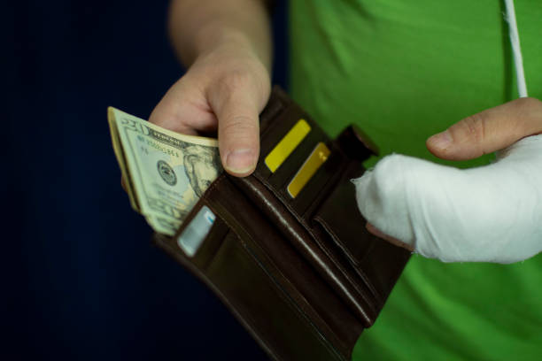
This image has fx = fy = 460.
Measure the banknote at pixel x=162, y=168 to the yellow card in wallet at pixel x=308, y=169, straight line. Roughly is fine.
around 0.08 m
